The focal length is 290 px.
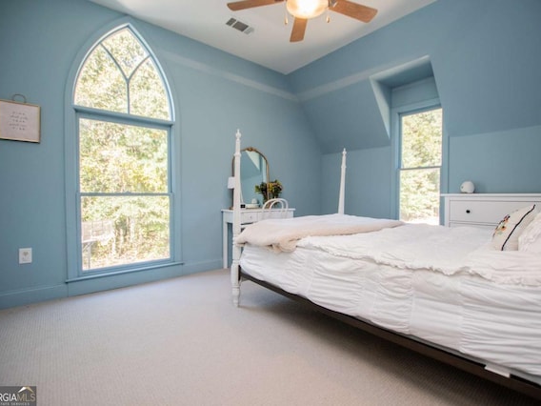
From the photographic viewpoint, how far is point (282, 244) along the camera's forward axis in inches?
80.1

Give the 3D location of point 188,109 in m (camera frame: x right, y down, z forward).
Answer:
(-1.01, -1.16, 3.66)

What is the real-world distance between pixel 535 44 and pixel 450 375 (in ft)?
9.87

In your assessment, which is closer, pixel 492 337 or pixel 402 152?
pixel 492 337

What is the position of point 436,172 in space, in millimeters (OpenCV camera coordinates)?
(2267, -409, 3898)

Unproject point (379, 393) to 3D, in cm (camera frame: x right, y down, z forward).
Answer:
(55, 96, 145)

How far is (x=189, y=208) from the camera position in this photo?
12.1 ft

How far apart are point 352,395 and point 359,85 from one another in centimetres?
370

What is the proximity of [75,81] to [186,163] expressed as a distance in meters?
1.32

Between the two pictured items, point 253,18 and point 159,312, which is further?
point 253,18

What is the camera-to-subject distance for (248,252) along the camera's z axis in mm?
2470

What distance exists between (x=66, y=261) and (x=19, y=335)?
904mm

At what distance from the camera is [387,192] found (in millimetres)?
4331

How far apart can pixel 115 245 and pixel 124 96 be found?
5.34 feet

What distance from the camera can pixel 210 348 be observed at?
75.1 inches

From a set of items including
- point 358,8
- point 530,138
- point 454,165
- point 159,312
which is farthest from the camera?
point 454,165

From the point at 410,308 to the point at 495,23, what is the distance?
2.91 m

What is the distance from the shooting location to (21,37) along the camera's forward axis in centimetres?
265

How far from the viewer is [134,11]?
124 inches

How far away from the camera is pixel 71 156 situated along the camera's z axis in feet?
9.55

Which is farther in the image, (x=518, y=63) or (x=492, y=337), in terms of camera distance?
(x=518, y=63)

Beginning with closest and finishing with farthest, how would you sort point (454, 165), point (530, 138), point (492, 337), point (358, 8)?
1. point (492, 337)
2. point (358, 8)
3. point (530, 138)
4. point (454, 165)

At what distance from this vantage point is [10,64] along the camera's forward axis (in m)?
2.61
